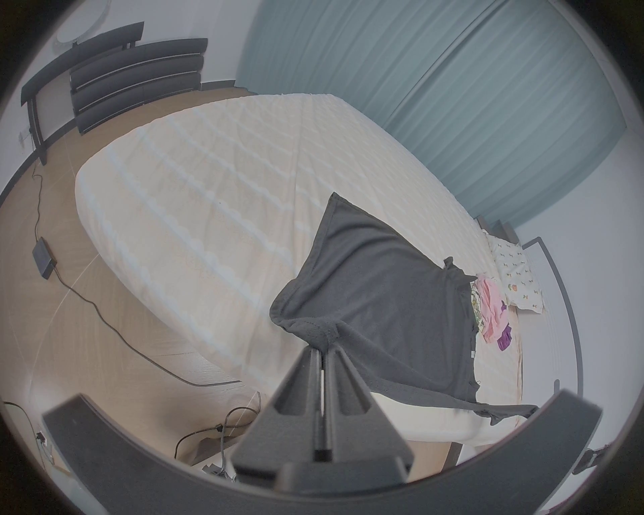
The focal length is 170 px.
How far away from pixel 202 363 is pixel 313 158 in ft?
2.307

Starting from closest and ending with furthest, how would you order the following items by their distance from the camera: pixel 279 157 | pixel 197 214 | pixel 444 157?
pixel 197 214 → pixel 279 157 → pixel 444 157

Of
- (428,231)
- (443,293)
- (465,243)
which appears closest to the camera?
(443,293)

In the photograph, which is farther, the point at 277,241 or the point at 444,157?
the point at 444,157

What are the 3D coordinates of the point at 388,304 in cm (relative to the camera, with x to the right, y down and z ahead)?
(12.5, 8.8, 30.5)

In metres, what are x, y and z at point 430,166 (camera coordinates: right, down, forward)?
(0.965, -0.802, 1.276)

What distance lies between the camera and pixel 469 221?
0.991 meters

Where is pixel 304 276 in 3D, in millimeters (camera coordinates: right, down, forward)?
(-23, 27, 252)

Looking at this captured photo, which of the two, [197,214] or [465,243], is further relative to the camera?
[465,243]

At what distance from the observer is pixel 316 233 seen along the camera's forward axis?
305mm

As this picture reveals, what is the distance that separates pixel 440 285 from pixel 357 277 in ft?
0.973

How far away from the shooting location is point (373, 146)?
689 mm

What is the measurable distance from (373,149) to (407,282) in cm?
60.8

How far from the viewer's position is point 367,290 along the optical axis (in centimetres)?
29.6

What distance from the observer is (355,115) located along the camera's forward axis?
860 millimetres

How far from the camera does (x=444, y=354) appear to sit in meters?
0.308

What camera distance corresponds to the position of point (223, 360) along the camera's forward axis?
7.09 inches

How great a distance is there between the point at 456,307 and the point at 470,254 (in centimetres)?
46.4

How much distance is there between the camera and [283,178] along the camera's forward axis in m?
0.335

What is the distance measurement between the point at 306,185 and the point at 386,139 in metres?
0.878

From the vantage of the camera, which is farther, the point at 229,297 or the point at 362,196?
the point at 362,196

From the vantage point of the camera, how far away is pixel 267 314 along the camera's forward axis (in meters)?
0.212

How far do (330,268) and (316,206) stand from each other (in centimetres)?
13.6
